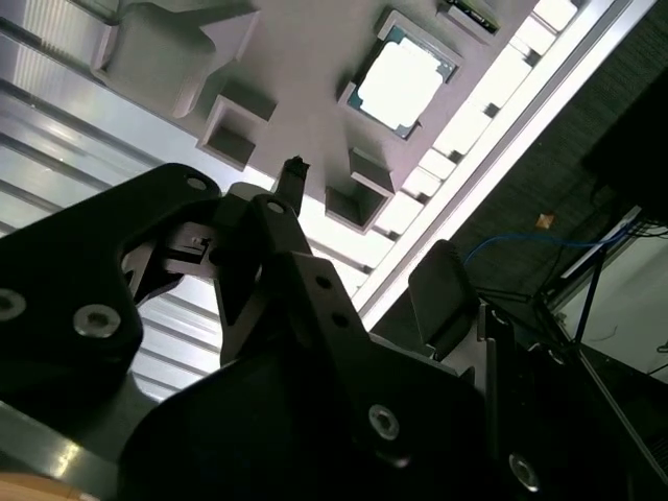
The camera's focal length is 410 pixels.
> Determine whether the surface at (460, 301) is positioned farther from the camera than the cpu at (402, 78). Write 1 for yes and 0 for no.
0
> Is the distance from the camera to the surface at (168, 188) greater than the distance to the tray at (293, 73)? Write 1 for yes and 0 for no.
0
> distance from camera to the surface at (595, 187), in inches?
Around 43.3 in
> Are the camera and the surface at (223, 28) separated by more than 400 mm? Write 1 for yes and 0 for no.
0
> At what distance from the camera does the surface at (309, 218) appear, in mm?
Around 330 mm
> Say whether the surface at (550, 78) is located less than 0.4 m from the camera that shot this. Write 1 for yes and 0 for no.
1
